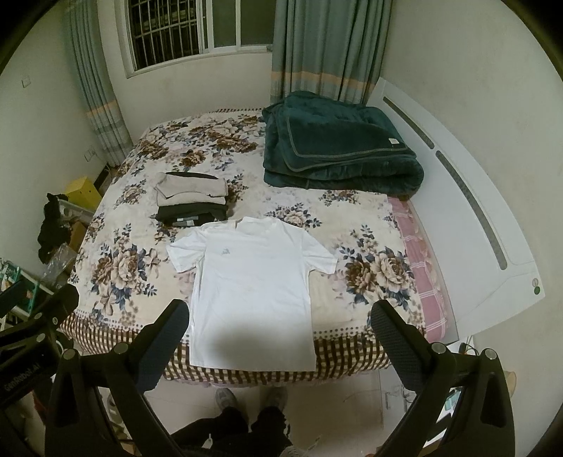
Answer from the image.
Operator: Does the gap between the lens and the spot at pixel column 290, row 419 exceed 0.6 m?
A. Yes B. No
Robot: A
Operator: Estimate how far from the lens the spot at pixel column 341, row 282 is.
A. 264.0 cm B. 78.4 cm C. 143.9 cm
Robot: B
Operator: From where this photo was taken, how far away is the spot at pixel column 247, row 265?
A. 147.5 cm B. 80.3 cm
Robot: B
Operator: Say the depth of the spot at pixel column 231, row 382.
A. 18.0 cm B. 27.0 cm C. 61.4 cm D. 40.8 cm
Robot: C
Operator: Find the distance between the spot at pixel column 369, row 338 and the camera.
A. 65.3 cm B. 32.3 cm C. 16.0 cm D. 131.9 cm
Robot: A
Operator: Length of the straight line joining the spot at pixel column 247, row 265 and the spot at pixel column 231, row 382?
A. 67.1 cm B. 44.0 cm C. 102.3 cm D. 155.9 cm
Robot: B
